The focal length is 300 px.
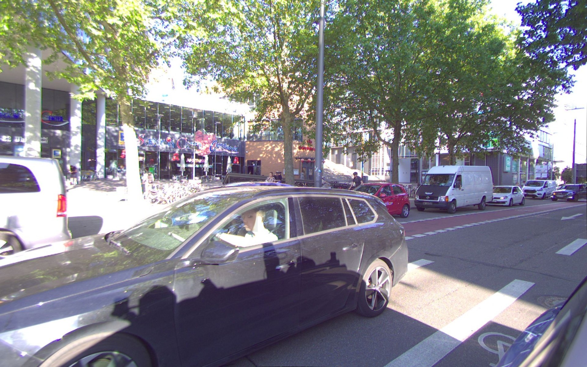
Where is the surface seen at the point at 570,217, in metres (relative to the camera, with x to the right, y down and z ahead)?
(12.45, 1.60, 13.44)

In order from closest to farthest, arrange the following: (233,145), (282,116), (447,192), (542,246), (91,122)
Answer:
(542,246)
(447,192)
(282,116)
(91,122)
(233,145)

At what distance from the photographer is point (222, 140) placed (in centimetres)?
4432

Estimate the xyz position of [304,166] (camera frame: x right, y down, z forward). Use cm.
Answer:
(240, -209, 5053)

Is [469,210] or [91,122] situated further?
[91,122]

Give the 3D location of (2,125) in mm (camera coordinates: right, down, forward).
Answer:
(-28322, -5204, 29992)

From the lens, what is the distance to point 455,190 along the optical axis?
15.4 m

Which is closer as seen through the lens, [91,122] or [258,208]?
[258,208]

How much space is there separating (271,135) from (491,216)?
35.0m

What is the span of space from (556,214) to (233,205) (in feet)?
59.7

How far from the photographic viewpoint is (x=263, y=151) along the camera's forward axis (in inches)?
1785

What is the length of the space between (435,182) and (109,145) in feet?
115

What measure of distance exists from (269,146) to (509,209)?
3275 centimetres

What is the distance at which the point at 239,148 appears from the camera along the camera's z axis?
46008 mm

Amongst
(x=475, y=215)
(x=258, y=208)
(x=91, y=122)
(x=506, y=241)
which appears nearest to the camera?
(x=258, y=208)

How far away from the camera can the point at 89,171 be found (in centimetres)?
3229

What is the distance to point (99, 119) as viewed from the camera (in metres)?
34.0

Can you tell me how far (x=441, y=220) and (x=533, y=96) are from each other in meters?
23.6

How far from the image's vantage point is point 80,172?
31.5m

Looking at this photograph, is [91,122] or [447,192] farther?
[91,122]

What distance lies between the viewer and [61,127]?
3277 centimetres

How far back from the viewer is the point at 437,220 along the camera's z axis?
39.5 ft

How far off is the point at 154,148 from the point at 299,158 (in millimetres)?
19800
